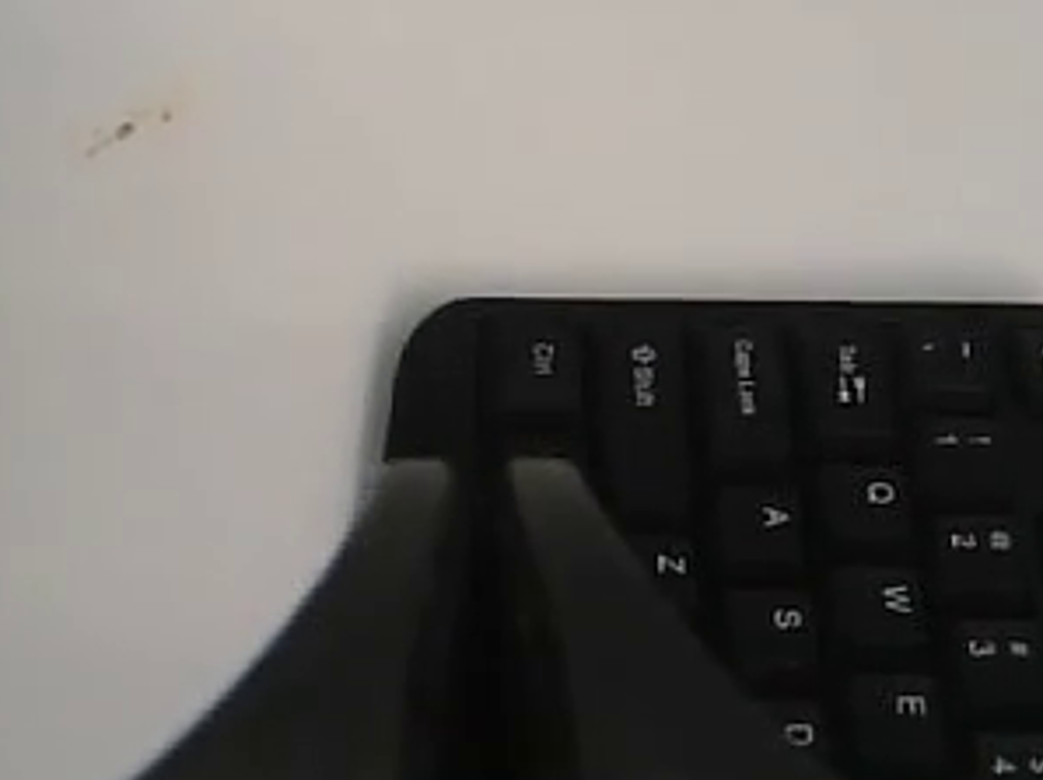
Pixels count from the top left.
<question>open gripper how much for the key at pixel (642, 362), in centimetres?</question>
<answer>1.6 centimetres.</answer>
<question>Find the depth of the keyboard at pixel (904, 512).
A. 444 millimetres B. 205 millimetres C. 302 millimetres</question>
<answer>C</answer>
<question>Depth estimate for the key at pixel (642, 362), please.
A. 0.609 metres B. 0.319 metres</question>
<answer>B</answer>
